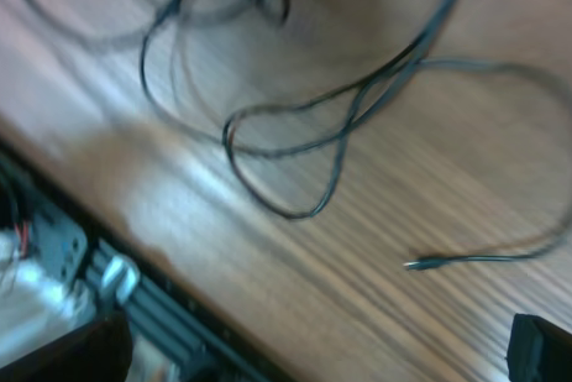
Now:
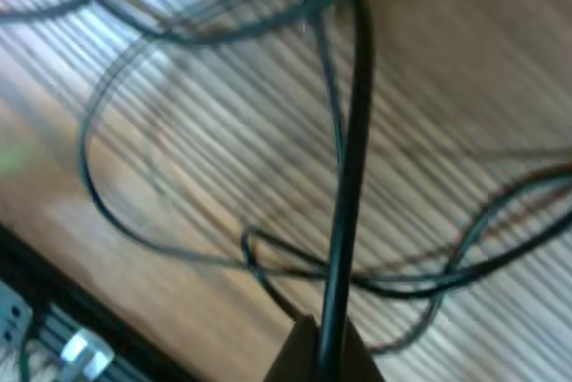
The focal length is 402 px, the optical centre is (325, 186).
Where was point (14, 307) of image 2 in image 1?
[74, 240]
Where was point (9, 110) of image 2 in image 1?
[94, 107]
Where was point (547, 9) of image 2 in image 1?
[365, 10]
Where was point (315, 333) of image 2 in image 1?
on the gripper
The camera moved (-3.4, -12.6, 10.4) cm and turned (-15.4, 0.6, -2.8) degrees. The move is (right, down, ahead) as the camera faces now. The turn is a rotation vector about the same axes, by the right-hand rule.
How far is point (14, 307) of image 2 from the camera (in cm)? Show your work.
Same point in image 1: (74, 240)
Lens distortion: small
Without the rotation = (74, 240) rotated by (15.4, -0.6, 2.8) degrees = (67, 119)
Disparity in y = 119 - 307 = -188 px
Pixels from centre = 119 - 186 = -67 px
Depth = (focal length · move down - pixels from centre · move ahead) / disparity = (402 · (-12.6) - (-67) · 10.4) / (-188) = (-5065.2 - (-696.8)) / (-188) = -4368.4 / (-188) = 23.2 cm
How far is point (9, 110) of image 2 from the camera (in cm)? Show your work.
Same point in image 1: (94, 107)
Lens distortion: small
Without the rotation = (94, 107) rotated by (15.4, -0.6, 2.8) degrees = (72, -29)
Disparity in y = -29 - 110 = -139 px
Pixels from centre = -29 - 186 = -215 px
Depth = (focal length · move down - pixels from centre · move ahead) / disparity = (402 · (-12.6) - (-215) · 10.4) / (-139) = (-5065.2 - (-2236)) / (-139) = -2829.2 / (-139) = 20.4 cm
